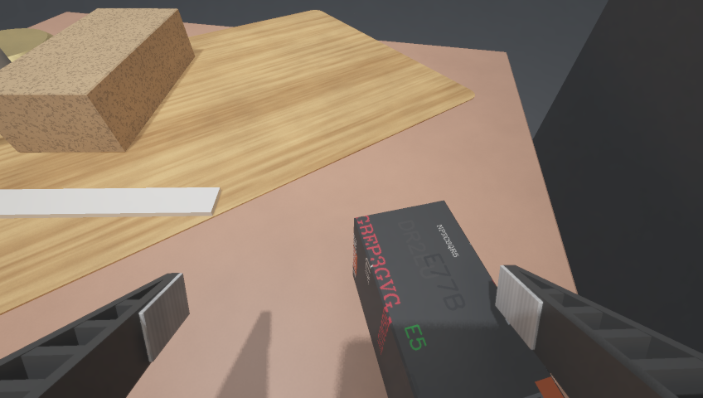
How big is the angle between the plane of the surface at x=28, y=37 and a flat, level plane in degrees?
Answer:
0
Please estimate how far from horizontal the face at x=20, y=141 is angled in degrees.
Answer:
90
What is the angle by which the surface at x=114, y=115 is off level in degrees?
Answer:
90
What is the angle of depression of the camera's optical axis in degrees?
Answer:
48
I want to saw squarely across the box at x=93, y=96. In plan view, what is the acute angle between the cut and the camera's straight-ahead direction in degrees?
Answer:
89
